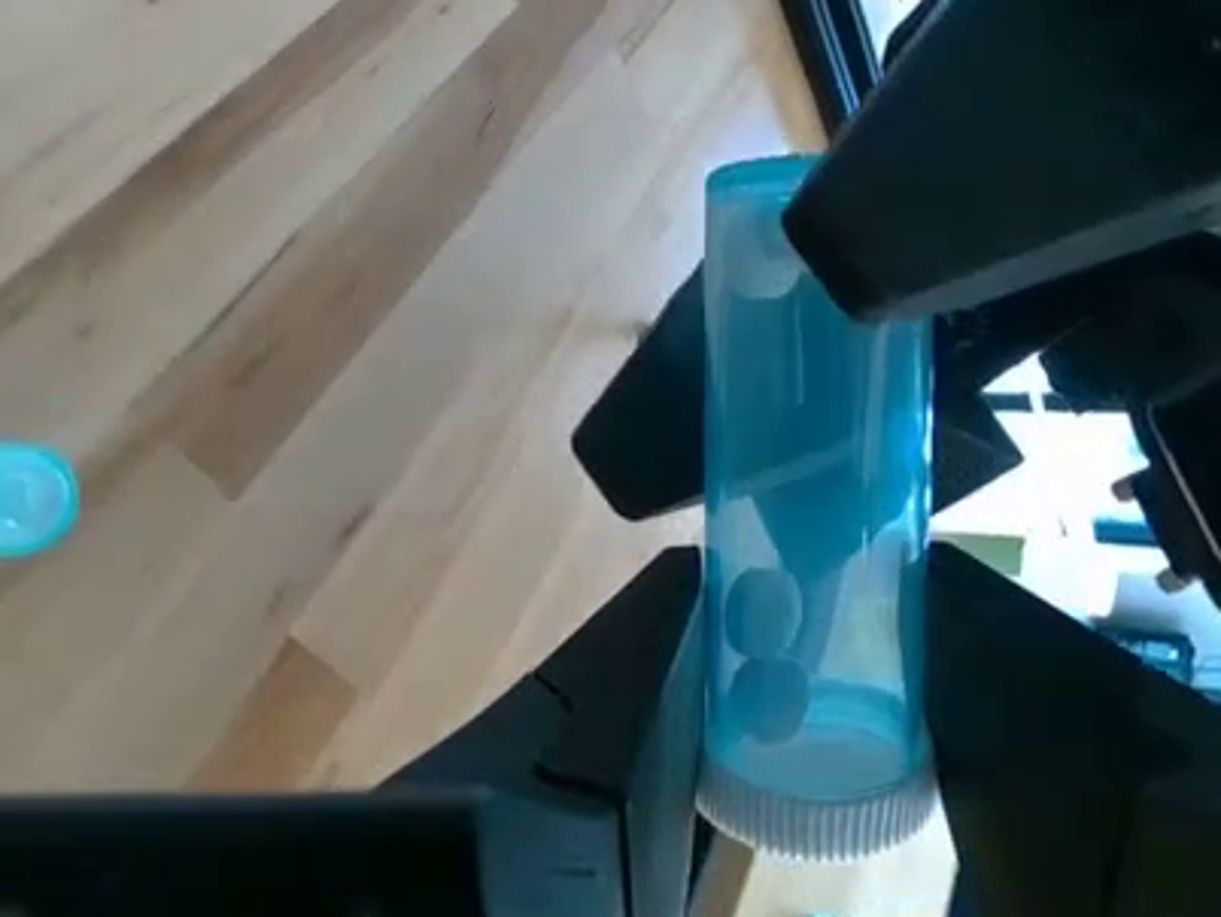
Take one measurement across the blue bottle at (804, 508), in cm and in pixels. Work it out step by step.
Real size ≈ 2.1 cm
Opposite edges: (709, 508), (927, 508)
Size in pixels = 927 − 709 = 218 px
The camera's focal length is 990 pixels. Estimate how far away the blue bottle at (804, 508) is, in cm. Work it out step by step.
Distance from the camera = focal length × real size ÷ size in pixels = 990 × 2.1 ÷ 218 = 9.5 cm
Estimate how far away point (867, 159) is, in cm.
8.3
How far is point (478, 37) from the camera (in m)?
0.39
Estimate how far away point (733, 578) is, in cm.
9.5
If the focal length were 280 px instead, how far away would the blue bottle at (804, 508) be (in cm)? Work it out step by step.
Distance from the camera = focal length × real size ÷ size in pixels = 280 × 2.1 ÷ 218 = 2.7 cm
